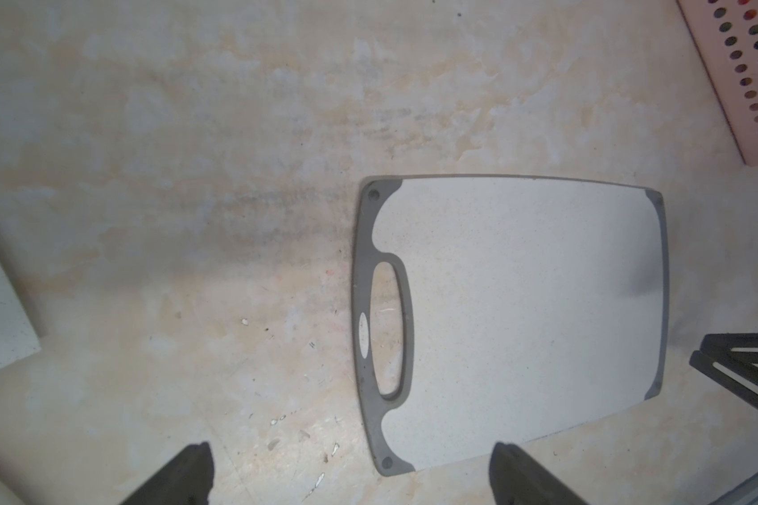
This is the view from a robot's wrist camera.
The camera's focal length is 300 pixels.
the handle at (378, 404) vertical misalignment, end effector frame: down 8.1 centimeters
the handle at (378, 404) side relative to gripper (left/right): right
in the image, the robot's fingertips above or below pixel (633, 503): above
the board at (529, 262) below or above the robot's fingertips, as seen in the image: above
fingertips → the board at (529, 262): 23.2 centimeters
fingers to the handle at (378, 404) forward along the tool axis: 8.7 centimeters
